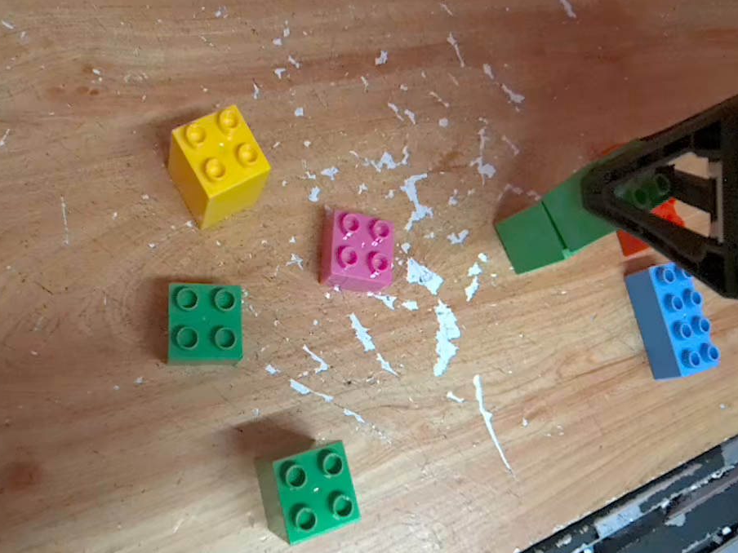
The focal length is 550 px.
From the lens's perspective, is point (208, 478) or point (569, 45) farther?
point (569, 45)

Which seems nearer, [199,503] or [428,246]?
[199,503]

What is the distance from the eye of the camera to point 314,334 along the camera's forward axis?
26.9 cm

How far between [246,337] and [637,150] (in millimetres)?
189

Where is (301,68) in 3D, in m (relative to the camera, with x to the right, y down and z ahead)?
(-0.038, -0.104, 0.306)

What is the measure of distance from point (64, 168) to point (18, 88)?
0.040 metres

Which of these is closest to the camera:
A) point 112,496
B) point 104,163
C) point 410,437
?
point 112,496

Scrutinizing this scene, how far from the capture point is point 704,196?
0.261 meters

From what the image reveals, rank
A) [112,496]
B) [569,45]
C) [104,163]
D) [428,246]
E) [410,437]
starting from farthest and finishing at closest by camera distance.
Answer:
[569,45] > [428,246] > [410,437] > [104,163] > [112,496]

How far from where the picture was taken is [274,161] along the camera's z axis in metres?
0.285

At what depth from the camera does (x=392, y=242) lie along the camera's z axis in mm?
278

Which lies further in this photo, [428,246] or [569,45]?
[569,45]

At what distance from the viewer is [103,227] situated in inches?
9.58

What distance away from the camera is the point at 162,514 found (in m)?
0.221

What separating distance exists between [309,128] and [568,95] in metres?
0.181

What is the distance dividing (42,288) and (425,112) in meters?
0.221

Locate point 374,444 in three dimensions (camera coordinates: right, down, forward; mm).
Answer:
(2, 78, 266)

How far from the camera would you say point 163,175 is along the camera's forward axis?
0.856ft

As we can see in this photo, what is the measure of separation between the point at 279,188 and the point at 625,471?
244 mm

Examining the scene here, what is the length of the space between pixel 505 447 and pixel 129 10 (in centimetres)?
28.5

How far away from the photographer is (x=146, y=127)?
0.864ft

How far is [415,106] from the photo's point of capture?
1.077 ft

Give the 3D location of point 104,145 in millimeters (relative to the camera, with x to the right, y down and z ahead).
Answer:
(-125, -57, 253)
